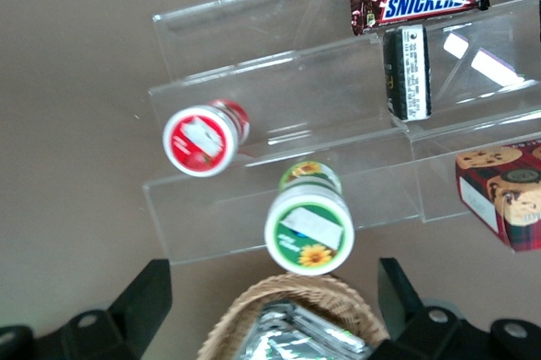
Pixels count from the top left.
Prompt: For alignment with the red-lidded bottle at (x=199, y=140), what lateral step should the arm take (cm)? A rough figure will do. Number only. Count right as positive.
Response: -7

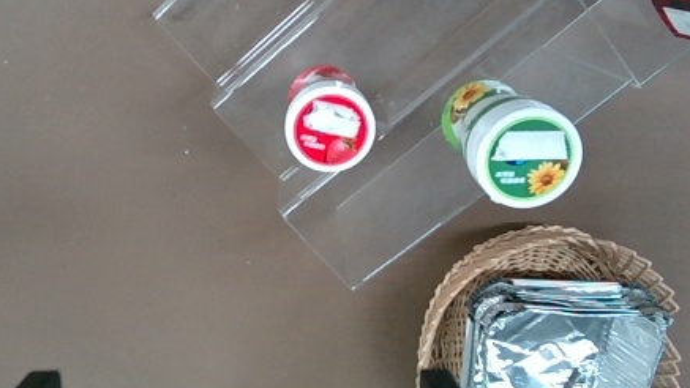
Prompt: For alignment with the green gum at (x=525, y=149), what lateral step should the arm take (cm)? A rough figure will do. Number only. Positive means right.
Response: +13

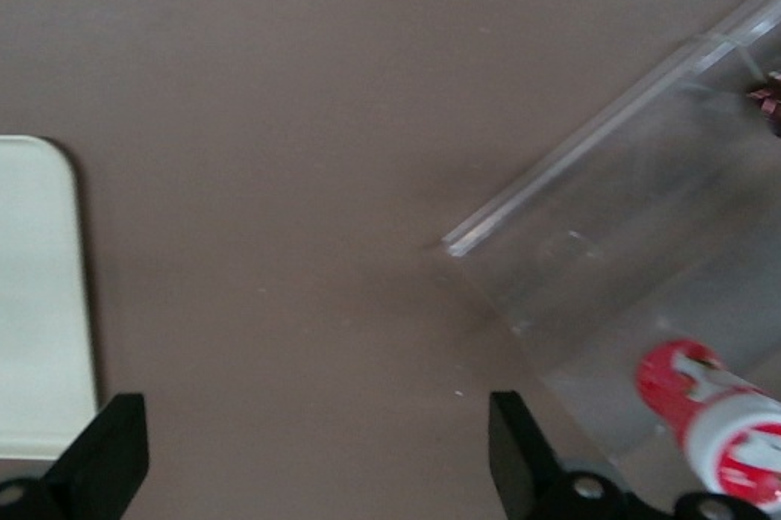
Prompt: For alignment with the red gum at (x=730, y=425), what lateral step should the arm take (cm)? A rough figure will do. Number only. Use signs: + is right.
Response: +19

